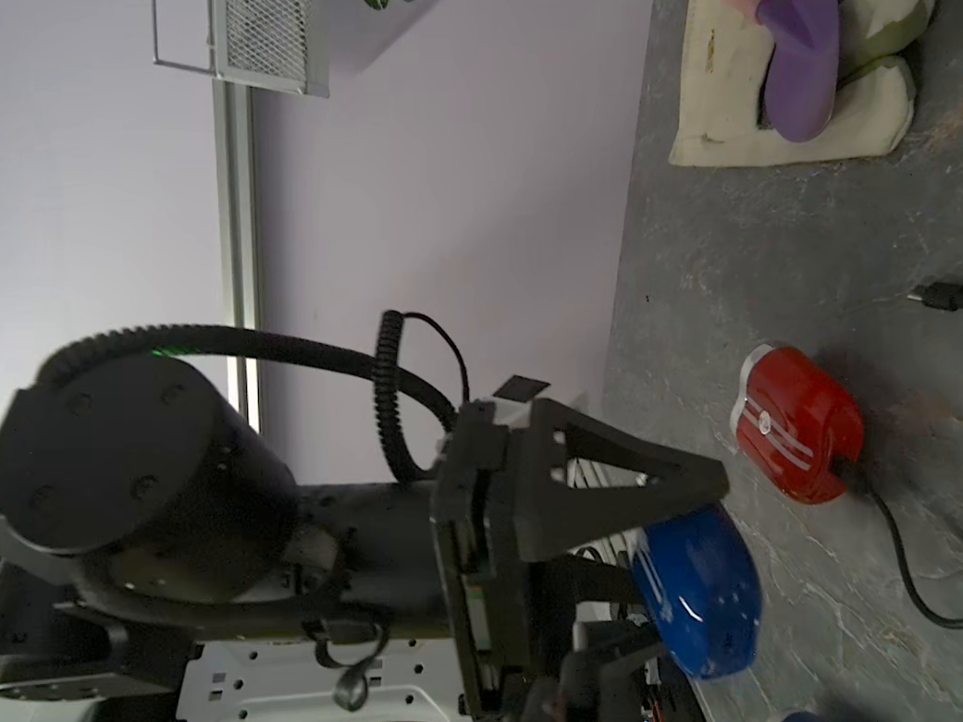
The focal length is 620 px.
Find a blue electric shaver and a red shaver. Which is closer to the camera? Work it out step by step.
Blue electric shaver: at (697, 594), depth ≈ 20.3 cm
Red shaver: at (800, 423), depth ≈ 26.9 cm
Comparison: 20.3 < 26.9
Closer: blue electric shaver
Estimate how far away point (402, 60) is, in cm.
59.3
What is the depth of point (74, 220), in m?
0.596
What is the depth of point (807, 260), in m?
0.320
